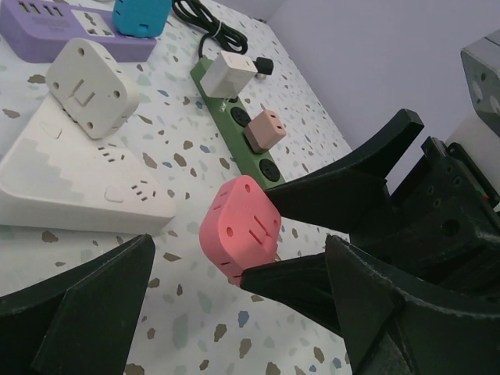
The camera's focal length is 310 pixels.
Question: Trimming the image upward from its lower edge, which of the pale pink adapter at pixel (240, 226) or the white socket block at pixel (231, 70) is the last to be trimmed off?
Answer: the white socket block

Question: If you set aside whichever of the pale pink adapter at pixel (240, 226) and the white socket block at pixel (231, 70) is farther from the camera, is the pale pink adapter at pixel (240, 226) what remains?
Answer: yes

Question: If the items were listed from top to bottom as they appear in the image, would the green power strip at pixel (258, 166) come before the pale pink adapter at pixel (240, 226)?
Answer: yes

